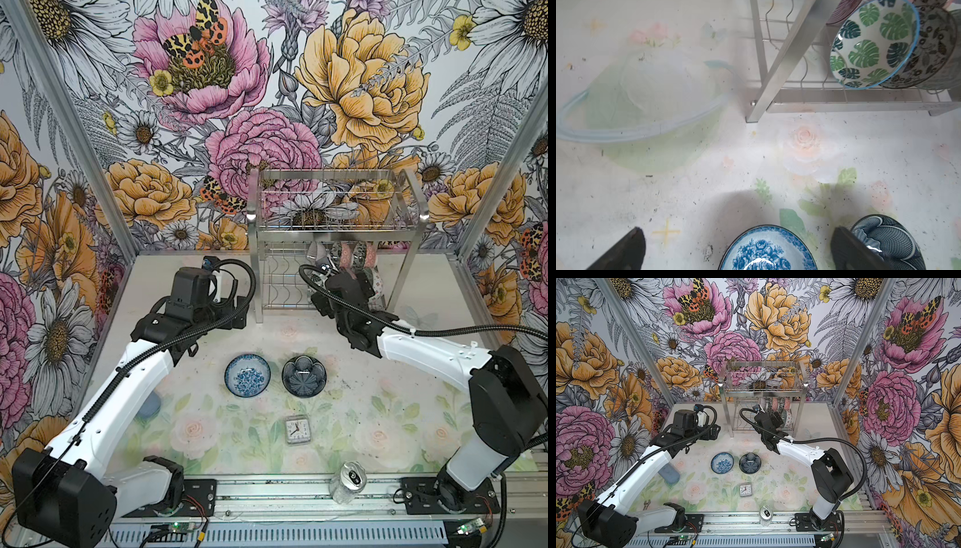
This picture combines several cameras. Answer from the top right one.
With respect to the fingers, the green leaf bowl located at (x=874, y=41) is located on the right.
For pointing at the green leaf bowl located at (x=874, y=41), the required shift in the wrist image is up.
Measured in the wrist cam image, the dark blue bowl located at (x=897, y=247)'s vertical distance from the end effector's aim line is 16 cm down.
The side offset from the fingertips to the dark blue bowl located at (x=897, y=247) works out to 21 cm right.
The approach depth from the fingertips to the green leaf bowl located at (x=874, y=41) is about 29 cm.
